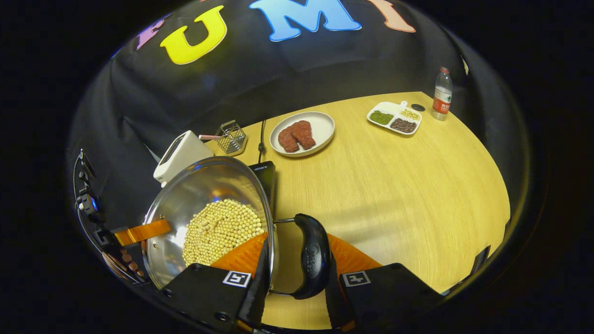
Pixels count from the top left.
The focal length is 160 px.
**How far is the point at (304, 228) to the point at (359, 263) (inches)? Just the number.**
2.1

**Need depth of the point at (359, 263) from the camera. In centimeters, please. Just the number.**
7.6

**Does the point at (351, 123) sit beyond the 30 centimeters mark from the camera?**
yes

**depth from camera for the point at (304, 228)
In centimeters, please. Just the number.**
11.4

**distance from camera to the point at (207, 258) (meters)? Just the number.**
0.159

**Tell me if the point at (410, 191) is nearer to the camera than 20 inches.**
yes

